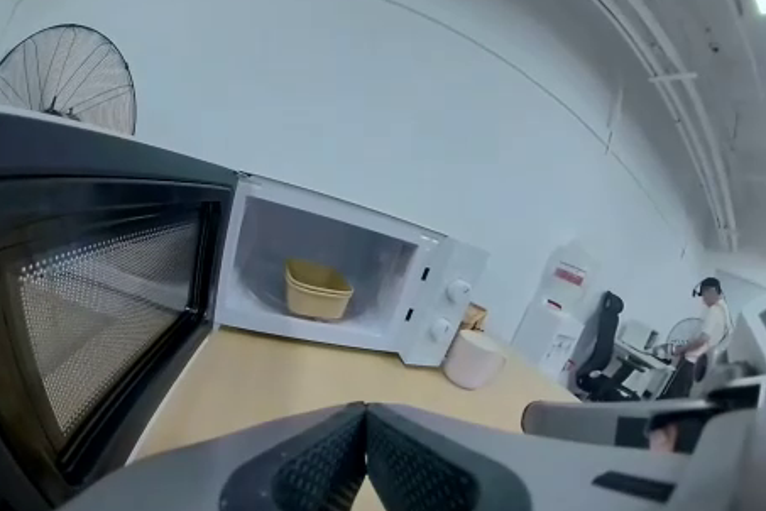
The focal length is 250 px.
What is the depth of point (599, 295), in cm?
165.4
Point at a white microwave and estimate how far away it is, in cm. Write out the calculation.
Position in the image: (410, 276)
Edge pixels: (333, 345), (365, 208)
Apparent span = sqrt((365 - 333)**2 + (345 - 208)**2) = 141 px
Real span ~ 24.4 cm
Depth = focal length * real span / apparent span = 250 * 24.4 / 141 = 43.3 cm
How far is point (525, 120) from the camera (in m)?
1.21
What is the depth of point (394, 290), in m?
0.47
